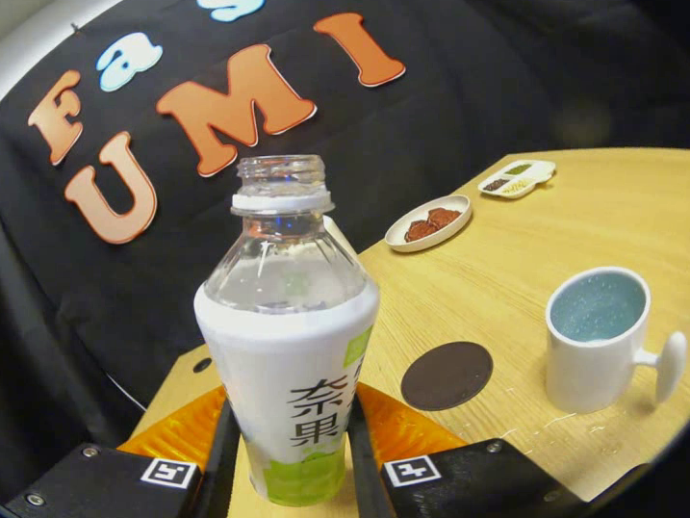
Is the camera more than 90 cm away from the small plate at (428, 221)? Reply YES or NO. NO
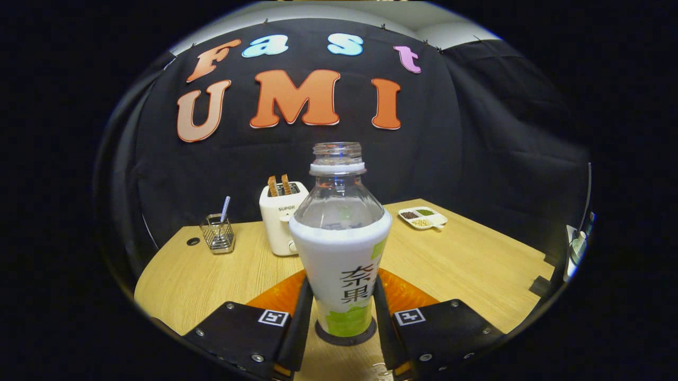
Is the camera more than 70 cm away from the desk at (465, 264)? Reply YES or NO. NO
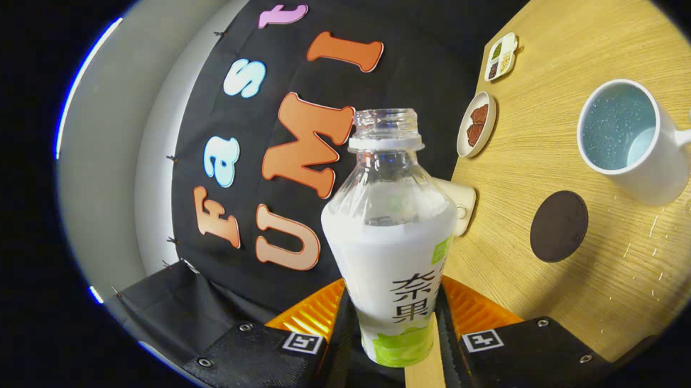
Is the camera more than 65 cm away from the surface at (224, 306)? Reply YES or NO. YES
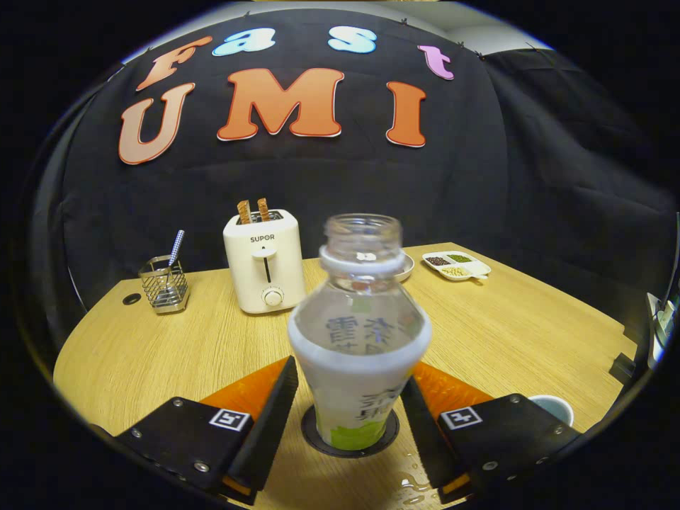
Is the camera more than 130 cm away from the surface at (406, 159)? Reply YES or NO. NO
